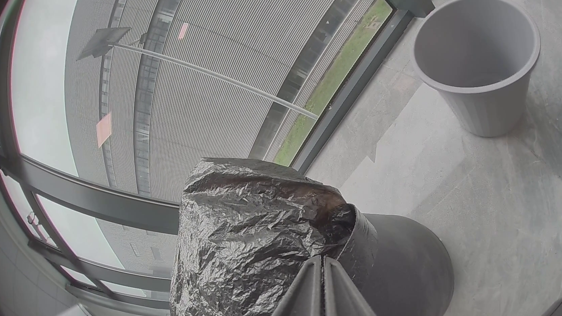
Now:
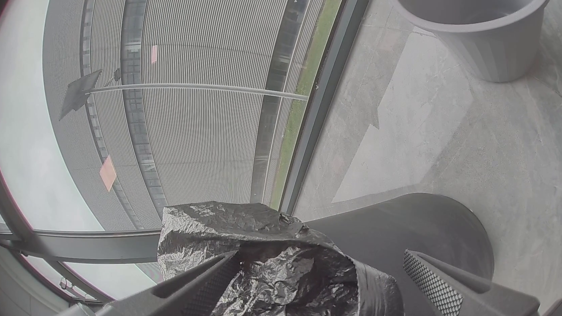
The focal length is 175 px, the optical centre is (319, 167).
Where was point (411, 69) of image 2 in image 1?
[413, 113]
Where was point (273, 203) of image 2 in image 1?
hidden
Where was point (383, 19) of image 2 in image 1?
[402, 64]
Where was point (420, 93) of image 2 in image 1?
[416, 133]
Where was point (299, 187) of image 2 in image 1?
hidden
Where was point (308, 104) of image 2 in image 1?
[318, 120]
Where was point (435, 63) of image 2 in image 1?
[435, 111]
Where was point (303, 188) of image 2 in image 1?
hidden
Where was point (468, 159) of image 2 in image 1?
[445, 195]
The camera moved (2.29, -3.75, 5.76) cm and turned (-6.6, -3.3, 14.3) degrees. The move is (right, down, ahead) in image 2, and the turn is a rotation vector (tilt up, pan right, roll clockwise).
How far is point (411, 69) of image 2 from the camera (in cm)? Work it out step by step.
Match in image 1: (413, 113)
Lens distortion: too large to triangulate
Estimated depth ≈ 39.5 cm
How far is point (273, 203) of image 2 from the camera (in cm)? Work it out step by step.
Match in image 1: hidden, so can't triangulate
Estimated depth ≈ 104.5 cm
